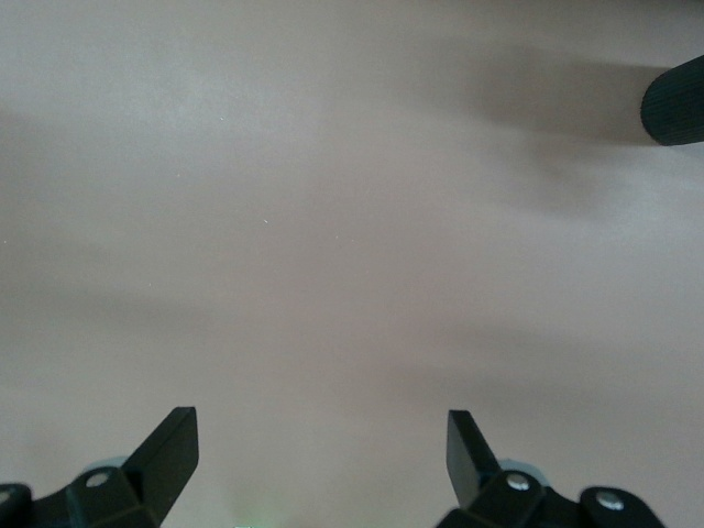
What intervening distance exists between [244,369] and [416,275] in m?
0.281

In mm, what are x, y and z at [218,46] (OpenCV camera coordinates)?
(-175, -282, 543)

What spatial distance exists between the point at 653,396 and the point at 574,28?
51.7cm

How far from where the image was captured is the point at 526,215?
569 mm

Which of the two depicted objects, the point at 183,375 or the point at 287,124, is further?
the point at 183,375

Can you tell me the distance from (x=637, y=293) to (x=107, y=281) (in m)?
0.741

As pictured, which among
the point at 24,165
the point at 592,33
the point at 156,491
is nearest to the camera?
the point at 156,491

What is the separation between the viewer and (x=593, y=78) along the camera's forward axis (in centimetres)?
53.9

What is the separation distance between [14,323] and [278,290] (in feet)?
1.285

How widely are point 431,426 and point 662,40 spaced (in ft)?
1.948

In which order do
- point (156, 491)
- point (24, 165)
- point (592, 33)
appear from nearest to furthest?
point (156, 491) → point (592, 33) → point (24, 165)

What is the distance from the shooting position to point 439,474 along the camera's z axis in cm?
63.5

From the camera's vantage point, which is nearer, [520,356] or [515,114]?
[515,114]

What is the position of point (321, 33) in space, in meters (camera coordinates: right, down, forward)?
(-0.042, -0.295, 0.538)

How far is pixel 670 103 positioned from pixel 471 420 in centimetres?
52.3

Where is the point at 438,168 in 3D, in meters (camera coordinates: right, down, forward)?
(0.110, -0.128, 0.561)

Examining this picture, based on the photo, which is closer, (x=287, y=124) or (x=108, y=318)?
(x=287, y=124)

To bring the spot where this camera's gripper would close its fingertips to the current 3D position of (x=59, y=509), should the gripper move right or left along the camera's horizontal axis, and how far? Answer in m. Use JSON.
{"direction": "left", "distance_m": 0.061}

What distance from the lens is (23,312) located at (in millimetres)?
609

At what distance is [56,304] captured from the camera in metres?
0.606

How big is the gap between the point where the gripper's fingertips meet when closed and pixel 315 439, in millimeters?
510

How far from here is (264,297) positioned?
0.596m

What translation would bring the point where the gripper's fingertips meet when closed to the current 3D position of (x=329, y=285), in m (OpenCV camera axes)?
(-0.024, -0.032, 0.427)

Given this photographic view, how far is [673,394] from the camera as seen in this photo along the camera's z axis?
1.985 ft

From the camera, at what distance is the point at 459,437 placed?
0.131 meters

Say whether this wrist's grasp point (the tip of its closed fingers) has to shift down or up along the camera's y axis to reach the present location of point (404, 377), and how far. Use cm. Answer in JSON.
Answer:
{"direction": "down", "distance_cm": 10.1}

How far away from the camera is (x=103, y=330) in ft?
2.004
